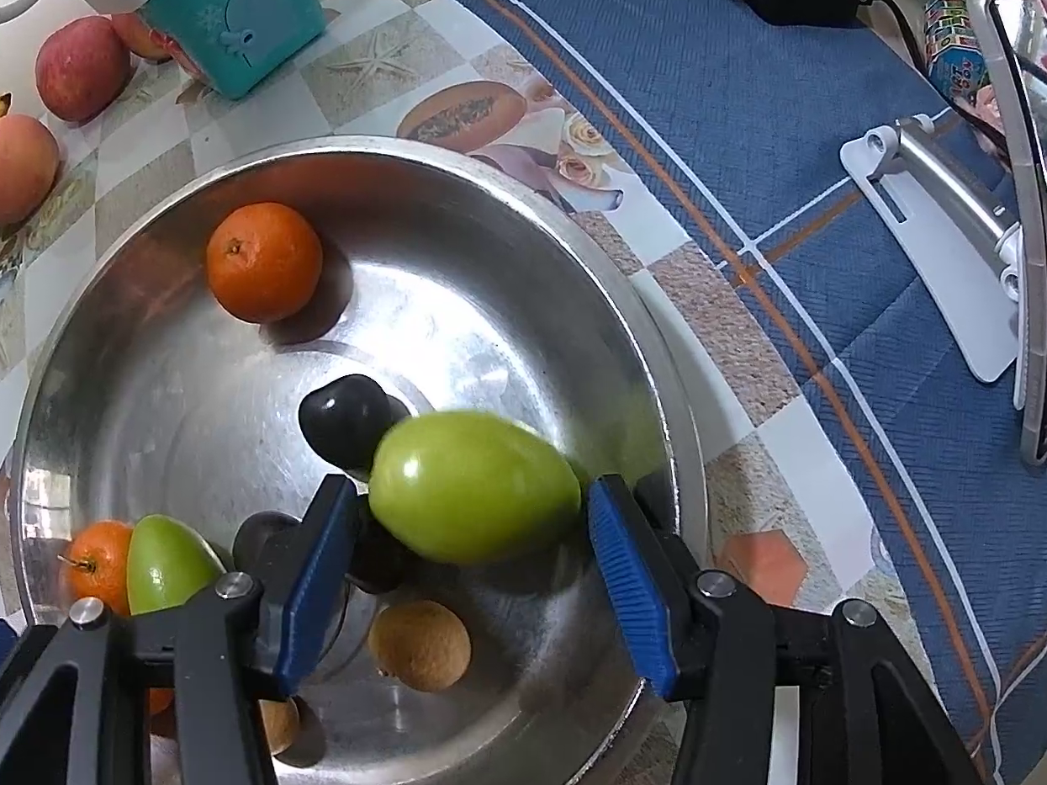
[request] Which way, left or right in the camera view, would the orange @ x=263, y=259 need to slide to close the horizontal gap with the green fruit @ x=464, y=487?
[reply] Right
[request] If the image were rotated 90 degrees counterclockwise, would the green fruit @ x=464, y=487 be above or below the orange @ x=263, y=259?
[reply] Above
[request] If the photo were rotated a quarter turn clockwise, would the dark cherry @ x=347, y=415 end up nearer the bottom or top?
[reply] Top
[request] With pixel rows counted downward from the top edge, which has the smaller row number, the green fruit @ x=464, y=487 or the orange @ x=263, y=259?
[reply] The orange
